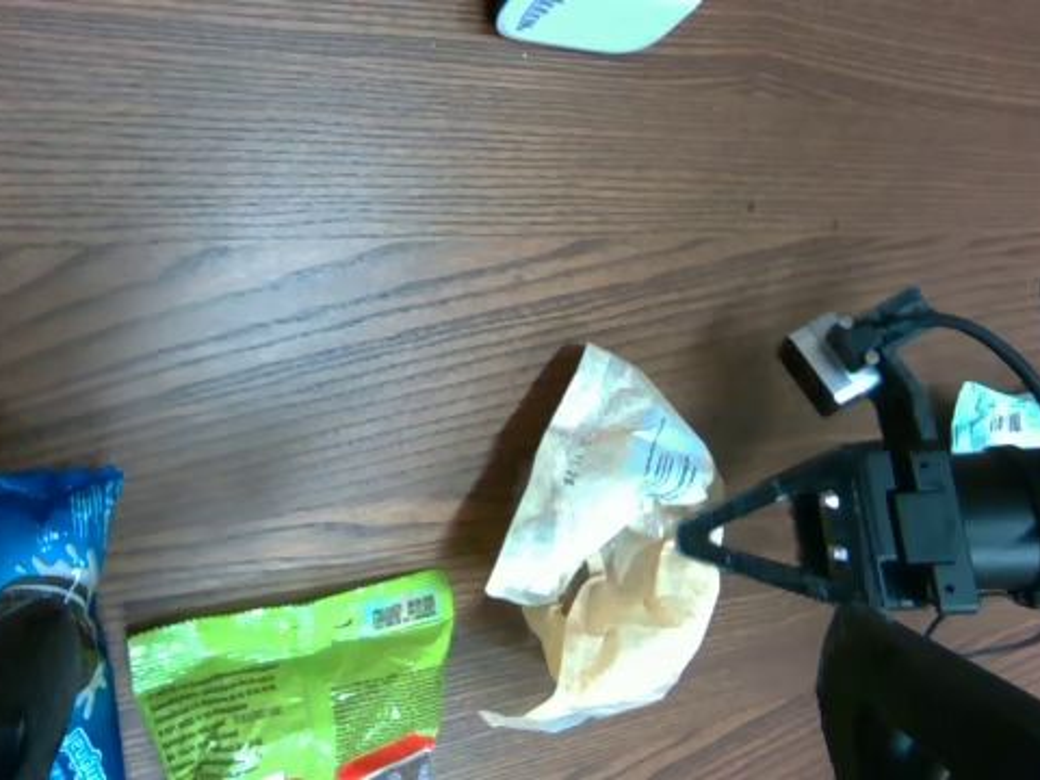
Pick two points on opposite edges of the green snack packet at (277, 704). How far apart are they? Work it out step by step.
Real span ≈ 13.1 cm
Endpoints: (150, 731), (443, 671)
Span in the image = sqrt((443 - 150)^2 + (731 - 671)^2) = 299 px
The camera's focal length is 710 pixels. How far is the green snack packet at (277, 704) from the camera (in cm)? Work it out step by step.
Depth = focal length * real span / span in the image = 710 * 13.1 / 299 = 31.1 cm
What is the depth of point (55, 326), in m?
0.276
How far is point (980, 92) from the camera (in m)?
0.464
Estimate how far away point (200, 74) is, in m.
0.289
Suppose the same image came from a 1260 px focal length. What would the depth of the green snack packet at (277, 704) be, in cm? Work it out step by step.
Depth = focal length * real span / span in the image = 1260 * 13.1 / 299 = 55.2 cm
